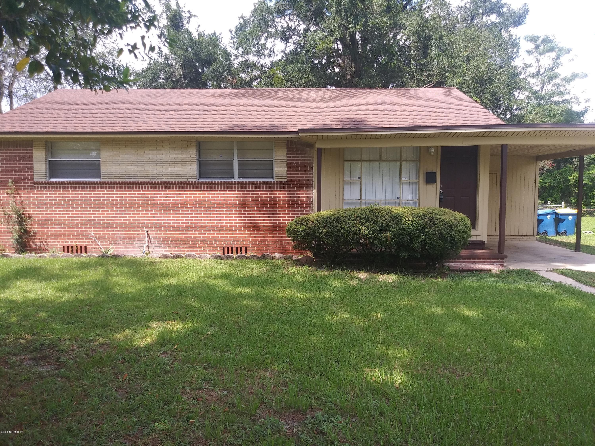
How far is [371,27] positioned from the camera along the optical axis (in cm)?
2191

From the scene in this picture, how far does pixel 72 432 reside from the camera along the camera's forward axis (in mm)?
2709

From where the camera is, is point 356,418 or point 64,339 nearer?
point 356,418

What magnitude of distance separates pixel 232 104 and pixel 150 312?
8268 mm

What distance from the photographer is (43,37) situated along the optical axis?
364cm

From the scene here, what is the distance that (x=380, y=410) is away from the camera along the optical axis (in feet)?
9.75

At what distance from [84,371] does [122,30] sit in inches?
131

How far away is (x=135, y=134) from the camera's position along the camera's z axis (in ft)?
31.4

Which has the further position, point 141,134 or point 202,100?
point 202,100

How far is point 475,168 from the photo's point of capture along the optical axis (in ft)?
31.8

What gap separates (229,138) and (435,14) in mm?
18921

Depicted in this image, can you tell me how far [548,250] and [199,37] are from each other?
26259mm

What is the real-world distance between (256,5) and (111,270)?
25.1 m

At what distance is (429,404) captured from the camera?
303 cm

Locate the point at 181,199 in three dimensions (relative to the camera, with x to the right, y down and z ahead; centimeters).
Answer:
(-292, -58, 1001)

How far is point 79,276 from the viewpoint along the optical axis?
7.15m

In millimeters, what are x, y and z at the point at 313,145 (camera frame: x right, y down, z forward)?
(390, -1929, 9984)

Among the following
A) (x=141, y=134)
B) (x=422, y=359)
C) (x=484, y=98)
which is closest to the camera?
(x=422, y=359)

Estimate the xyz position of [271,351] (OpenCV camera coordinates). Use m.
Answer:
(-0.26, 1.28, 3.96)

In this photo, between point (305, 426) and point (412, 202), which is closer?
point (305, 426)

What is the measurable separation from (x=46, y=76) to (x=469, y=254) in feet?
47.1

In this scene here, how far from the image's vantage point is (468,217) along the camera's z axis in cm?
938

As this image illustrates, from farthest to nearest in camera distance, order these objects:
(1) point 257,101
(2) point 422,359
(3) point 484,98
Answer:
1. (3) point 484,98
2. (1) point 257,101
3. (2) point 422,359
